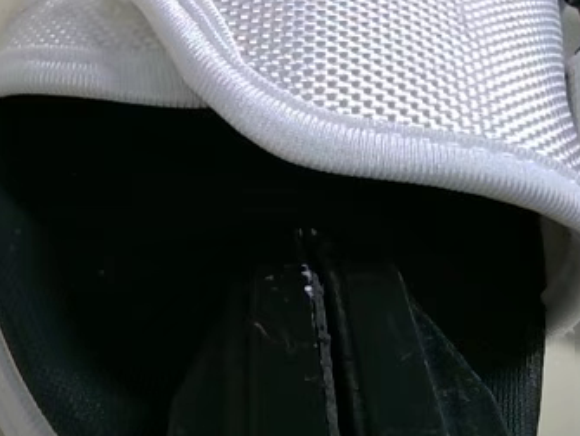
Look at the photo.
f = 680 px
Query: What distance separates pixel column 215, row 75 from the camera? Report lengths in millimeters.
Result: 79 millimeters
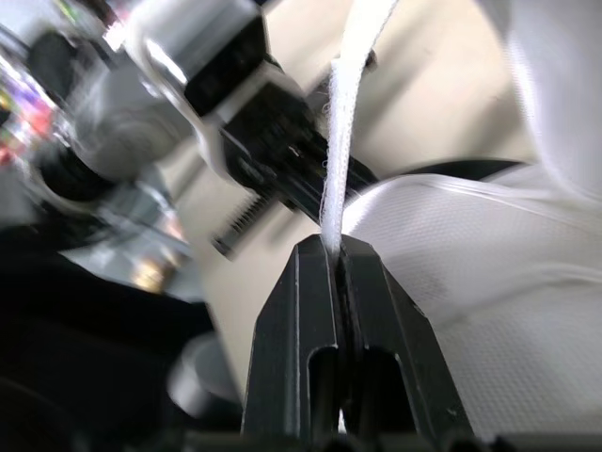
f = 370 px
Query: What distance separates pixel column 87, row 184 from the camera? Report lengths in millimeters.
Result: 256 millimeters
